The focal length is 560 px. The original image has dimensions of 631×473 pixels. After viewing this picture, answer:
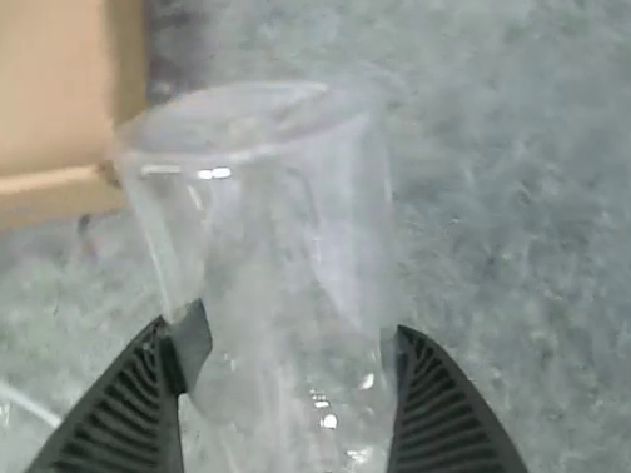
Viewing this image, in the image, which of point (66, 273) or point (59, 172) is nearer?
point (59, 172)

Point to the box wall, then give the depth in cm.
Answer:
(20, 90), 26.5 cm

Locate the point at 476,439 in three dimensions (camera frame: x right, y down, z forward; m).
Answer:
(0.026, 0.033, 0.093)

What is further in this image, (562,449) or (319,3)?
(319,3)

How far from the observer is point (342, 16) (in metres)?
0.253

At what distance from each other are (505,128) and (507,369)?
0.322 ft

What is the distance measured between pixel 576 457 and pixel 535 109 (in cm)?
13.8

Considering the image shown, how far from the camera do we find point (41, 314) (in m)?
0.238

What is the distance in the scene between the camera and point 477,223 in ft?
0.746

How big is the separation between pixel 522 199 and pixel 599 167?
0.111ft

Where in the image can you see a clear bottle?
[269, 227]

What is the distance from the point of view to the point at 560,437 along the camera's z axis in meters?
0.211

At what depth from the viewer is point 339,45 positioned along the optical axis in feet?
0.819

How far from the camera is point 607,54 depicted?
0.238m

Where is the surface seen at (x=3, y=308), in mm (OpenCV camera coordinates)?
(-132, 31, 241)

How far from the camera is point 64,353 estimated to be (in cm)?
23.4

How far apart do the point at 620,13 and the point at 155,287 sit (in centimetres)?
22.9

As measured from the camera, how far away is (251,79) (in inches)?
9.84
